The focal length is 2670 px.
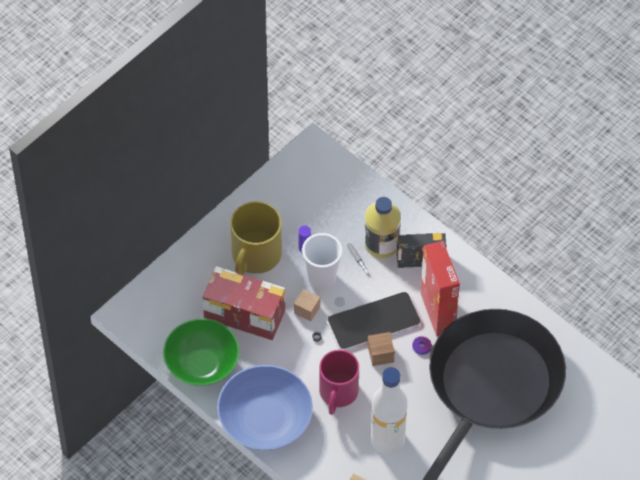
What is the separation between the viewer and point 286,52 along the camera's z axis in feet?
19.567

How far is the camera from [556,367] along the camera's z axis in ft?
15.393

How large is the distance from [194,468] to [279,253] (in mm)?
774

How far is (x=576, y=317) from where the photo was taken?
5.610m

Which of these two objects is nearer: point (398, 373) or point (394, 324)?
point (398, 373)

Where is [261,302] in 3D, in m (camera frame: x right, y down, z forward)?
(-0.103, 0.110, 4.697)

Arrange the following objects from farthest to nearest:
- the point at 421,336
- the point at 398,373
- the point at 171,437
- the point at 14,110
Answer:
the point at 14,110 → the point at 171,437 → the point at 421,336 → the point at 398,373

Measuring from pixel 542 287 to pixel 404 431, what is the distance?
3.693 feet

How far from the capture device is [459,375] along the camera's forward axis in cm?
470.8

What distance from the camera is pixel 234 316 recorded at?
4.722 meters

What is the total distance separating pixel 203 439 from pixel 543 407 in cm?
102.3

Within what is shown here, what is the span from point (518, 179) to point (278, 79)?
58.4 cm

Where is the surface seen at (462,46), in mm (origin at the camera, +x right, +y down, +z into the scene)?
(318, -432, 5974)

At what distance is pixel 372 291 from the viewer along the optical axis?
4.802 meters

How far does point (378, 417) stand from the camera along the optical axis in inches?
178.33

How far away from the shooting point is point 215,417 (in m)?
4.667

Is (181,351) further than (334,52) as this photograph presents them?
No
